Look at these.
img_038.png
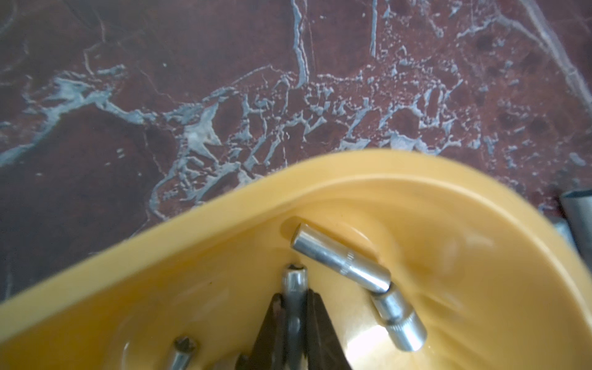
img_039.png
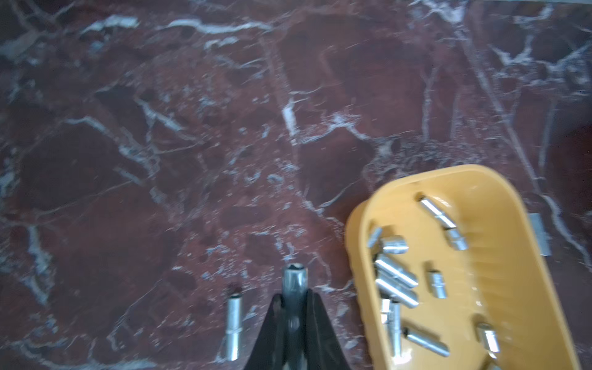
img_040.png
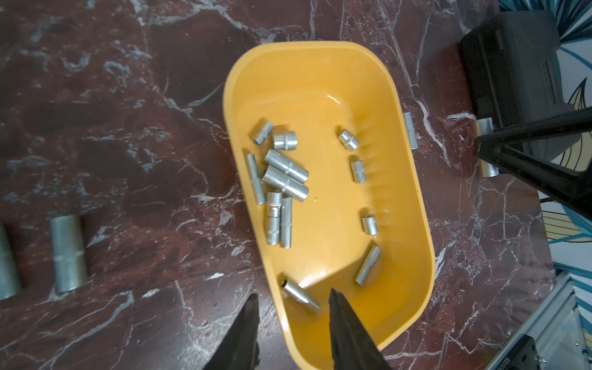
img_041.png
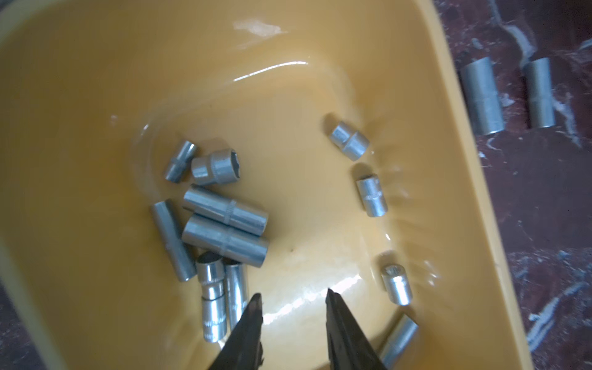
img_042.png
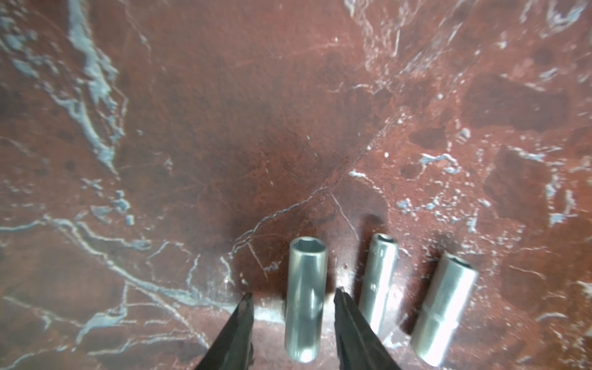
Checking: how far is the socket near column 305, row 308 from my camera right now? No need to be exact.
9 centimeters
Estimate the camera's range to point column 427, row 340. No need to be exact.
10 centimeters
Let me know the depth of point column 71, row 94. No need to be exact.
8 centimeters
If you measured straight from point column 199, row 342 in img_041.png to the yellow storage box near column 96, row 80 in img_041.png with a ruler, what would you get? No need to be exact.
14 centimeters
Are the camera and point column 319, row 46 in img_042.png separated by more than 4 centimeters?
Yes
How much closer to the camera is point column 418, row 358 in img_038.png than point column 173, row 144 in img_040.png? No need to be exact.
8 centimeters
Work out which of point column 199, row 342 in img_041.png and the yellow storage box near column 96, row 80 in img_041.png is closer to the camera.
The yellow storage box near column 96, row 80 in img_041.png
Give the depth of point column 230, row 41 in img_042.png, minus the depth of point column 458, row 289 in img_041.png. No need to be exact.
-2 centimeters
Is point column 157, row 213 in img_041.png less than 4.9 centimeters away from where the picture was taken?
No
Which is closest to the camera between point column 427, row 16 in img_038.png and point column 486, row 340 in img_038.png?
Point column 486, row 340 in img_038.png
